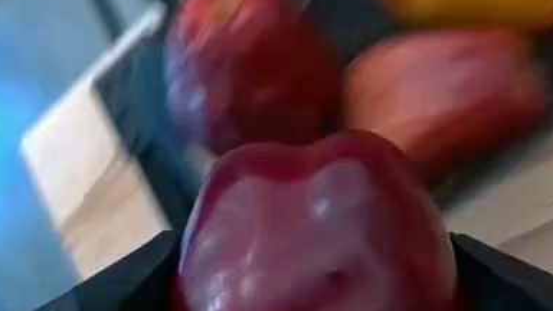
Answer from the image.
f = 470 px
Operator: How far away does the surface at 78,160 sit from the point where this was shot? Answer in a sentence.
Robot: The depth of the surface at 78,160 is 35.4 cm.
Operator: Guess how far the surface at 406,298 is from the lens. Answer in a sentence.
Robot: The surface at 406,298 is at a depth of 7.0 cm.
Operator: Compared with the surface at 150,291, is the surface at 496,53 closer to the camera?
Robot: no
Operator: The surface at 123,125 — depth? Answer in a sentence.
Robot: The surface at 123,125 has a depth from the camera of 29.9 cm.
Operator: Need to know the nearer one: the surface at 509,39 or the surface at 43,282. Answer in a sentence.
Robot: Comparing the surface at 509,39 and the surface at 43,282, the smaller distance from the camera belongs to the surface at 509,39.
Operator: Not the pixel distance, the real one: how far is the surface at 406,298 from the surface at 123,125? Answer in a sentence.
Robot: distance from the surface at 406,298 to the surface at 123,125 is roughly 26.1 cm
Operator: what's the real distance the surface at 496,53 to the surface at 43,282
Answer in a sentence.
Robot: The surface at 496,53 and the surface at 43,282 sit about 178.4 cm from each other.
